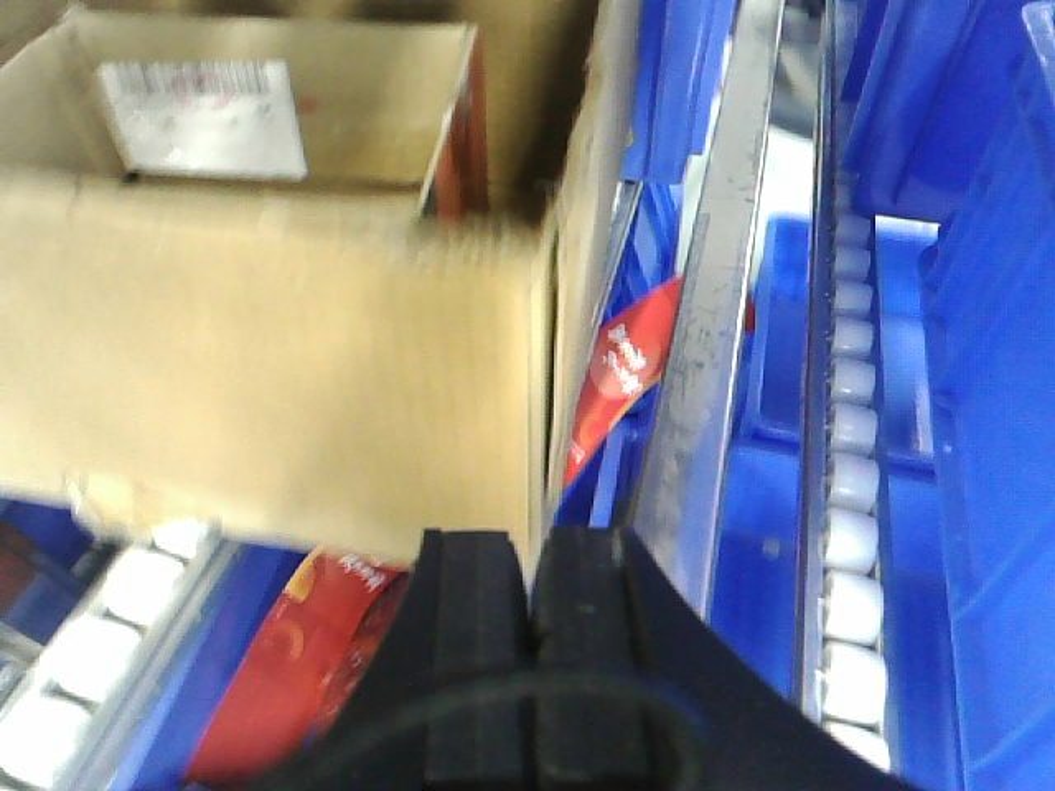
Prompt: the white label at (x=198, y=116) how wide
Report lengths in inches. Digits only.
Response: 2.3

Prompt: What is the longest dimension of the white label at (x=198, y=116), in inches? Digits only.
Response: 3.8

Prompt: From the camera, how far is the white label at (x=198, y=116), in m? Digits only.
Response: 0.405

